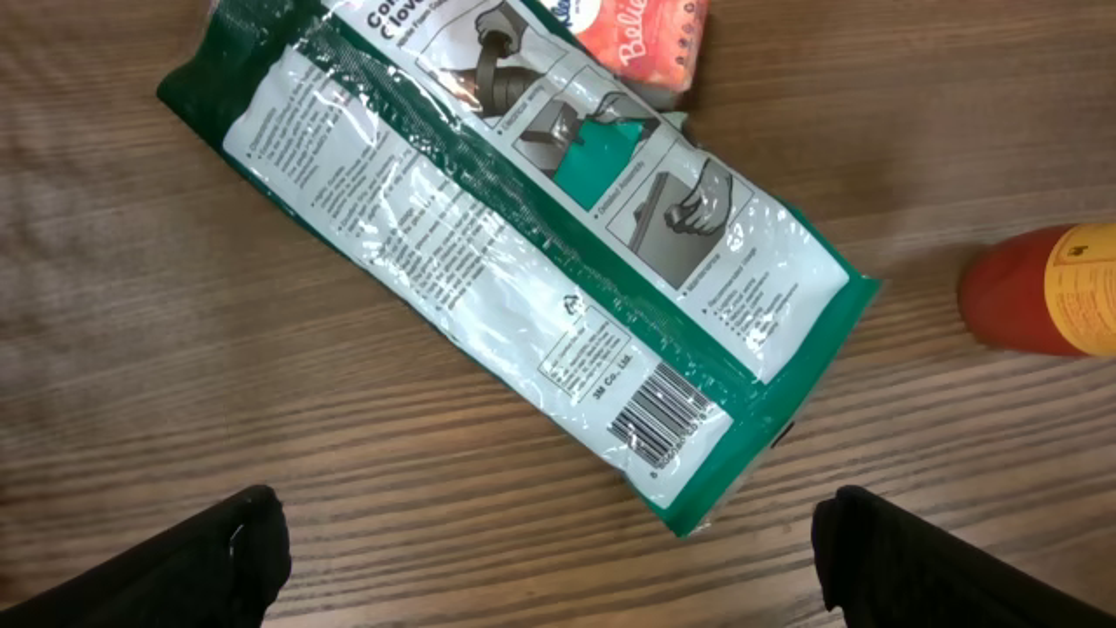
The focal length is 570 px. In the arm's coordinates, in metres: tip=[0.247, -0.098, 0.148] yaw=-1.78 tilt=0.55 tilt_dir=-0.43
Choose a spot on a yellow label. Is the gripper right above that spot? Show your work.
Yellow label: at (1083, 255)
Going straight down, the gripper lands at: (509, 417)
Offset right in the picture ≈ 0.233 m
Offset up in the picture ≈ 0.072 m
Picture right, in the arm's axes = (cos(yaw), sin(yaw)) = (cos(-1.78), sin(-1.78)) = (-0.208, -0.978)
Picture up, in the arm's axes = (-sin(yaw), cos(yaw)) = (0.978, -0.208)
Move = offset right × picture right + offset up × picture up = 0.233 × (-0.208, -0.978) + 0.072 × (0.978, -0.208) = (0.022, -0.243) m
Target = tip + move = (0.247, -0.098) + (0.022, -0.243) = (0.269, -0.341) m
Distance to move = √(0.022² + (-0.243)²) = 0.244 m
Lined up (within 0.02 m)? 0.244 ≥ 0.02, so no
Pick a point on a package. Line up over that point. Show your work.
Package: at (646, 293)
Going straight down, the gripper lands at: (509, 417)
Offset right in the picture ≈ 0.051 m
Offset up in the picture ≈ 0.053 m
Picture right, in the arm's axes = (cos(yaw), sin(yaw)) = (cos(-1.78), sin(-1.78)) = (-0.208, -0.978)
Picture up, in the arm's axes = (-sin(yaw), cos(yaw)) = (0.978, -0.208)
Move = offset right × picture right + offset up × picture up = 0.051 × (-0.208, -0.978) + 0.053 × (0.978, -0.208) = (0.041, -0.061) m
Target = tip + move = (0.247, -0.098) + (0.041, -0.061) = (0.288, -0.159) m
Distance to move = √(0.041² + (-0.061)²) = 0.073 m
Lined up to begin with (within 0.02 m)? 0.073 ≥ 0.02, so no
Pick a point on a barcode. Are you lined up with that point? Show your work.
Barcode: at (660, 417)
Going straight down, the gripper lands at: (509, 417)
Offset right in the picture ≈ 0.060 m
Offset up in the picture ≈ 0.002 m
Picture right, in the arm's axes = (cos(yaw), sin(yaw)) = (cos(-1.78), sin(-1.78)) = (-0.208, -0.978)
Picture up, in the arm's axes = (-sin(yaw), cos(yaw)) = (0.978, -0.208)
Move = offset right × picture right + offset up × picture up = 0.060 × (-0.208, -0.978) + 0.002 × (0.978, -0.208) = (-0.011, -0.059) m
Target = tip + move = (0.247, -0.098) + (-0.011, -0.059) = (0.236, -0.157) m
Distance to move = √((-0.011)² + (-0.059)²) = 0.060 m
Lined up (within 0.02 m)? 0.060 ≥ 0.02, so no
